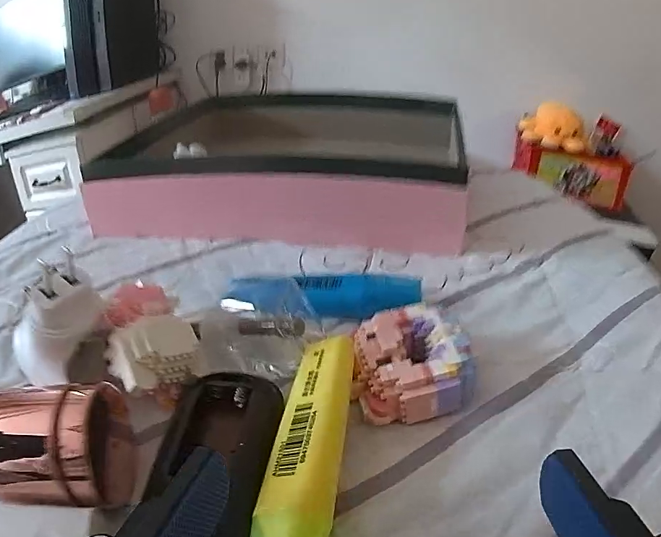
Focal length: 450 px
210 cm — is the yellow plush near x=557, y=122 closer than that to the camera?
yes
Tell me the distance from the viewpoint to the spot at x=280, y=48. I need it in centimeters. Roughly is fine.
128 cm
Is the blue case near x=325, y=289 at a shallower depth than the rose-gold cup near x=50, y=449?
no
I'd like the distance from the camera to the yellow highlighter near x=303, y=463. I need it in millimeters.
126 mm
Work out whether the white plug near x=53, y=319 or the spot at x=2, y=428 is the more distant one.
the white plug near x=53, y=319
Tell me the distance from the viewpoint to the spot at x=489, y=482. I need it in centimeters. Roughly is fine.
13 cm
